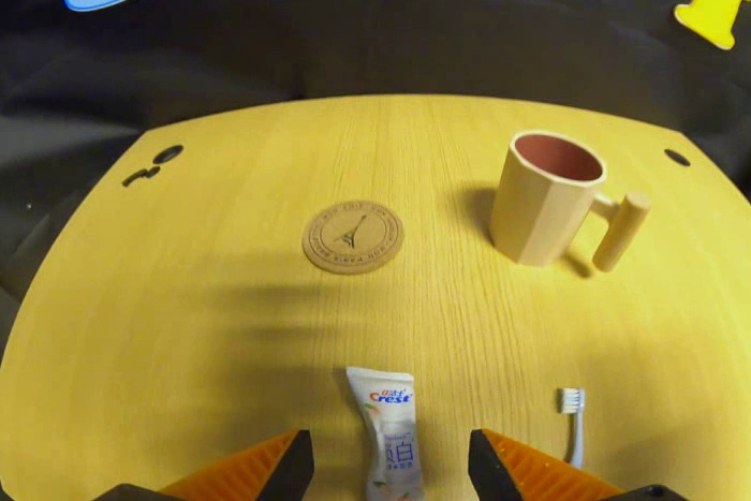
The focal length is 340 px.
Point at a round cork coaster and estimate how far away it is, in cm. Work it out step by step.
Position in the image: (353, 235)
Opposite edges: (303, 237), (402, 237)
Span in pixels = 402 - 303 = 99 px
True span ~ 9.2 cm
Depth = focal length * true span / span in pixels = 340 * 9.2 / 99 = 31.6 cm
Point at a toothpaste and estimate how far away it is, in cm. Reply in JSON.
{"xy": [394, 471], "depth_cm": 17.3}
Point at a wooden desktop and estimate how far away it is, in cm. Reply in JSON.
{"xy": [160, 342], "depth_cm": 24.2}
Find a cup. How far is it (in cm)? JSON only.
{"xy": [548, 196], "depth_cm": 22.4}
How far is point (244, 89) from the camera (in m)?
0.434
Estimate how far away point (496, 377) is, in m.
0.231
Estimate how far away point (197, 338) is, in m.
0.246
